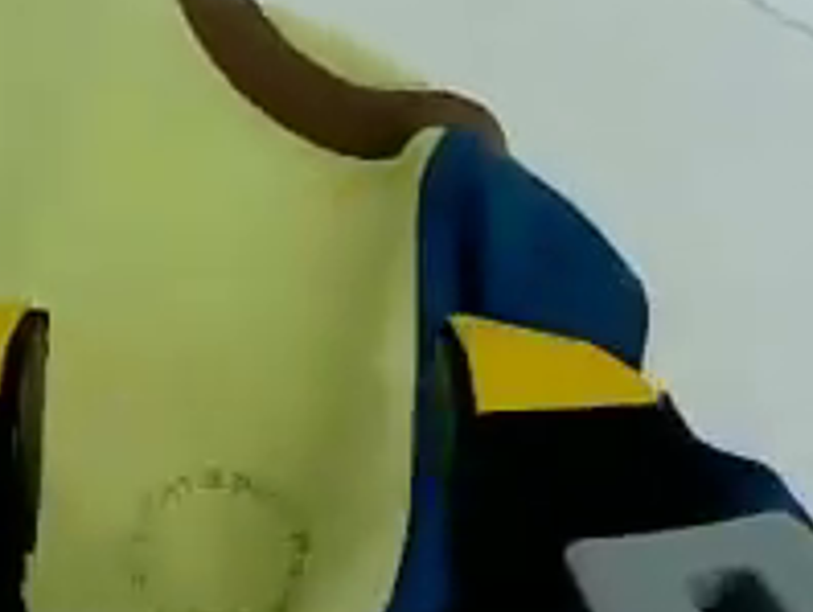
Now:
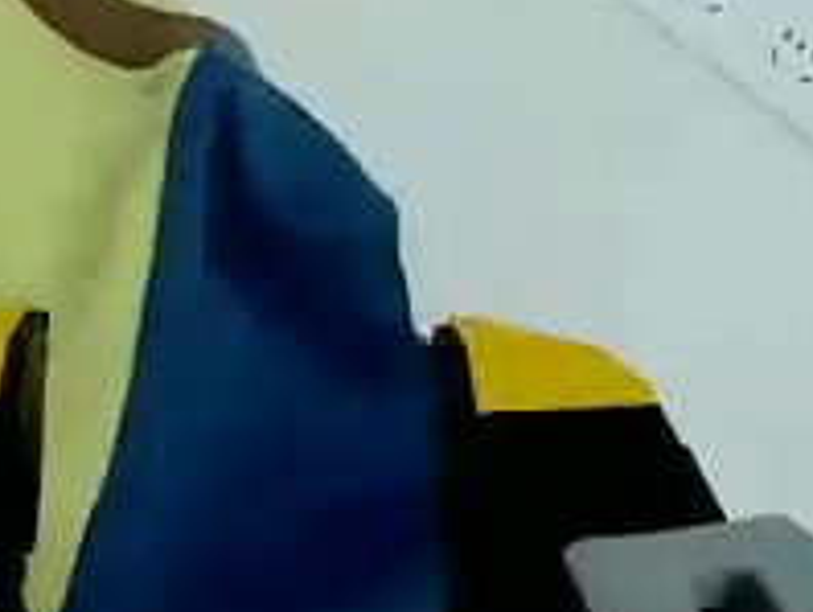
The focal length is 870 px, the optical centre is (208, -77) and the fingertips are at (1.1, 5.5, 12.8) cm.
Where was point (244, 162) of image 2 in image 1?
[489, 248]
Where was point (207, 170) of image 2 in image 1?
[455, 259]
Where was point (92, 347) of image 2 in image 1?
[369, 455]
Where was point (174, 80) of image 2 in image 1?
[418, 163]
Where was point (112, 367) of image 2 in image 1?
[395, 474]
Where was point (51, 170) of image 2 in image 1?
[290, 264]
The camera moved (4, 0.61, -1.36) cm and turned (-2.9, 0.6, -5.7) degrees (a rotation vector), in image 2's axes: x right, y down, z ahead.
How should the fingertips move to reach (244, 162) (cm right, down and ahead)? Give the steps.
Same point in image 1: (489, 248)
Lens distortion: too large to triangulate
Depth by eye ≈ 17.5 cm
Right of the camera = (x - centre x) * depth / focal length = (244 - 208) * 17.5 / 870 = 0.7 cm
Down from the camera = (y - centre y) * depth / focal length = (162 - (-77)) * 17.5 / 870 = 4.8 cm
From the fingertips = (right, down, depth) - fingertips = (0.7, 4.8, 17.5) - (1.1, 5.5, 12.8) = (-0.4, -0.7, 4.7) cm
Between the fingers? no
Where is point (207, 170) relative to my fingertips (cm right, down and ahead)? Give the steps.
Same point in image 1: (455, 259)
Lens distortion: large, but it has little effect on this depth
Without the rotation = (455, 259) rotated by (2.9, -0.6, 5.7) degrees = (409, 230)
Shift in x = 409 - 207 = 202 px
Pixels from centre = 409 - 208 = 201 px
Depth = (focal length * move right - pixels from centre * move ahead) / shift = (870 * 4 - 201 * (-1.36)) / 202 = (3480 - (-273.36)) / 202 = 3753.36 / 202 = 18.6 cm
Right of the camera = (x - centre x) * depth / focal length = (207 - 208) * 18.6 / 870 = 0.0 cm
Down from the camera = (y - centre y) * depth / focal length = (170 - (-77)) * 18.6 / 870 = 5.3 cm
From the fingertips = (right, down, depth) - fingertips = (0.0, 5.3, 18.6) - (1.1, 5.5, 12.8) = (-1.1, -0.2, 5.8) cm
Between the fingers? no
